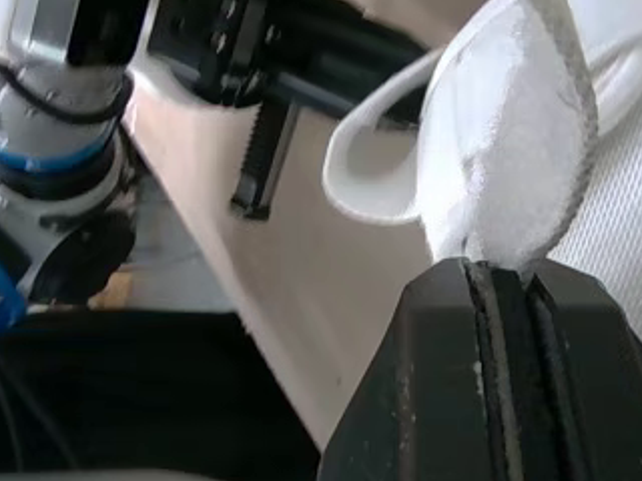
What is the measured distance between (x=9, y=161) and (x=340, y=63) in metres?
0.185

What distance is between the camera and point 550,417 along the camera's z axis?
0.207 feet

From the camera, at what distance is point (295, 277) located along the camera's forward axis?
355mm

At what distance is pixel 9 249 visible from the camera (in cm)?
39.3

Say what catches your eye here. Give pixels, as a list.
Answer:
- ankle strap [516,149]

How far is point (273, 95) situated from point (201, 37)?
0.026 m

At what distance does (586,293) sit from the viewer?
73 mm

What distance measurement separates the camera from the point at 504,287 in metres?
0.076

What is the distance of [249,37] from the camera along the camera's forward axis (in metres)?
0.219

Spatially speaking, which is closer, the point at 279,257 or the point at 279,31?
the point at 279,31

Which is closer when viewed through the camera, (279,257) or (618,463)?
(618,463)

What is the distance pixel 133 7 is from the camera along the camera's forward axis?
220mm

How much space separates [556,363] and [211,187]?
0.386 m

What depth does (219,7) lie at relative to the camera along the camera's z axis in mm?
221

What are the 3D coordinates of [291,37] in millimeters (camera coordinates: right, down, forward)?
(-8, -58, 223)

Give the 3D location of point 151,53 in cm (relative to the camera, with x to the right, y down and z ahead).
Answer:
(-4.9, -5.4, 23.3)

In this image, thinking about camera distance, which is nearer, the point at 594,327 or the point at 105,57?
the point at 594,327
